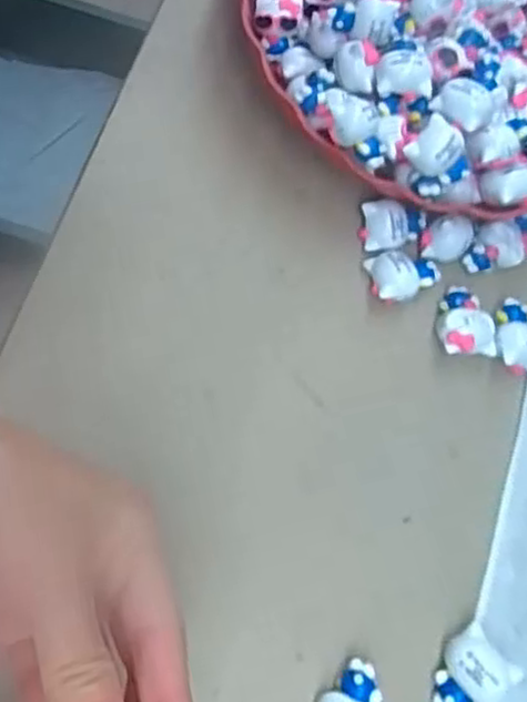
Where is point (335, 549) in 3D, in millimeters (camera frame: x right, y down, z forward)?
(29, 84, 392)

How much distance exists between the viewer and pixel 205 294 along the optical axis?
1.305ft

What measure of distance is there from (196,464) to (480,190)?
19.3 centimetres

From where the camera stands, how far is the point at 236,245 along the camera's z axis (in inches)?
15.91

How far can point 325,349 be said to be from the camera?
1.331 feet

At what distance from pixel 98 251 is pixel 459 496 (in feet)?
0.668

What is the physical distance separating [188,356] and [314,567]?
10.8 cm

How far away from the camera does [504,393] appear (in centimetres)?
41.6

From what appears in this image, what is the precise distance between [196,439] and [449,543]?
0.394ft

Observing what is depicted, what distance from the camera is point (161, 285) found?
1.287 ft

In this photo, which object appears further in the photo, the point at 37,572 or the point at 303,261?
the point at 303,261

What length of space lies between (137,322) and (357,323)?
111mm

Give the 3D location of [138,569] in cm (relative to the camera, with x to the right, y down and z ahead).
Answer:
(-4.1, 6.6, 26.2)

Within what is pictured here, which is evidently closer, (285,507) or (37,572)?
(37,572)

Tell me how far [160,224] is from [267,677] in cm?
20.5

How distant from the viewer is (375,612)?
38.6 centimetres

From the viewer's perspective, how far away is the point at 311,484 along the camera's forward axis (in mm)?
397

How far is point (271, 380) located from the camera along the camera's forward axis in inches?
15.76

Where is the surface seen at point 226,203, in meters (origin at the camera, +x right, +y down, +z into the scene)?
(-0.019, -0.078, 0.403)

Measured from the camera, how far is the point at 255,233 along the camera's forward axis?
406 mm
